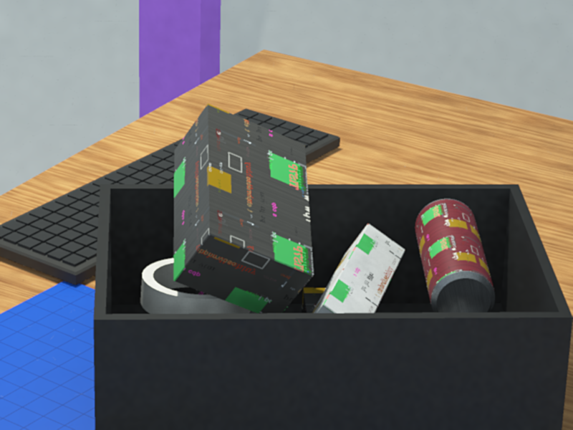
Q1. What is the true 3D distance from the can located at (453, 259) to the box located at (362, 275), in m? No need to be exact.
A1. 0.1 m

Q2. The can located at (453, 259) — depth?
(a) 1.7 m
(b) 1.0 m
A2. a

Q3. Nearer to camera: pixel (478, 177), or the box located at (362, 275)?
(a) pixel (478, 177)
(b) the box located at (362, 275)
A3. b

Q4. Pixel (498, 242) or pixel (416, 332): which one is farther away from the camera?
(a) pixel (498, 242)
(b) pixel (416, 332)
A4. a

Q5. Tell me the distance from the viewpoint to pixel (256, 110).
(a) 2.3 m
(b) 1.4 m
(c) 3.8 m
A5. a

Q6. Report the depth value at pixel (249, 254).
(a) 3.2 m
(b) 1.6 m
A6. b

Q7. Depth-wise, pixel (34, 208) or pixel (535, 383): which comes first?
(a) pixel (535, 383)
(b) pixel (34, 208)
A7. a

